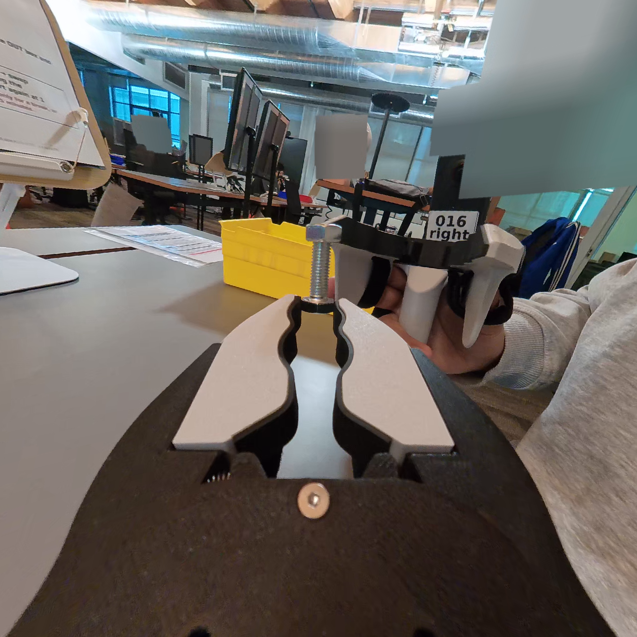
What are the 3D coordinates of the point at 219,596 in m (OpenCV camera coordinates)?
(-0.015, 0.041, 0.040)

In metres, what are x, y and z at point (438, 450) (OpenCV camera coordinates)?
(0.028, 0.031, 0.063)

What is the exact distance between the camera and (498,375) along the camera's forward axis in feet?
0.821

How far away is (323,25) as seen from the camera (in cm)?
368.6

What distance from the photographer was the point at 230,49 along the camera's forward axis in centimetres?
474.0

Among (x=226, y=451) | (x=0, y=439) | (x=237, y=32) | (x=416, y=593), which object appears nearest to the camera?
(x=416, y=593)

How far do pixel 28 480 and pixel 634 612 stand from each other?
30.6 centimetres

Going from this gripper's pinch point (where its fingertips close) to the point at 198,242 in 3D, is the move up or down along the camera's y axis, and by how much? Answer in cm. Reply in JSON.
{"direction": "up", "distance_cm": 18.9}

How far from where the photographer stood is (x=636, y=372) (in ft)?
0.575

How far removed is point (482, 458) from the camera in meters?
0.060

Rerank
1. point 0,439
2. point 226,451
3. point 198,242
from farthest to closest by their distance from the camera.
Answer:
point 198,242 > point 0,439 > point 226,451

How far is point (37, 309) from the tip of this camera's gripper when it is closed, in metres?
0.333

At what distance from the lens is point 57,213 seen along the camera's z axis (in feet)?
10.874

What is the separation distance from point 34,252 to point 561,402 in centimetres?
69.0

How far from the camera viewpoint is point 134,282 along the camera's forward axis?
399 millimetres

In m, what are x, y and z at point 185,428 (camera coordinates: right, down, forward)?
(-0.033, 0.028, 0.067)

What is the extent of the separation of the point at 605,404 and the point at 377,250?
188 millimetres

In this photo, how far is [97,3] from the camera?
444.1 centimetres

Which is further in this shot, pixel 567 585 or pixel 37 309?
pixel 37 309

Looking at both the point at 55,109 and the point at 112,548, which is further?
the point at 55,109

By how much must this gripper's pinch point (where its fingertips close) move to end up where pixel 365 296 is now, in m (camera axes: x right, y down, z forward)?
(0.037, -0.007, 0.057)

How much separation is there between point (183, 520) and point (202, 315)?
33.8cm

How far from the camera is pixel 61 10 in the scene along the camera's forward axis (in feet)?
14.487

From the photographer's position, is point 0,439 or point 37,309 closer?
point 0,439

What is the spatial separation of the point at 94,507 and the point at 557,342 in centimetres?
33.1

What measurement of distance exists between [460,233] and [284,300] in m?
0.185

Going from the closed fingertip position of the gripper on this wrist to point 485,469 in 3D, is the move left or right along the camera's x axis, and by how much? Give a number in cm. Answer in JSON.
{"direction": "right", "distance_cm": 3.8}
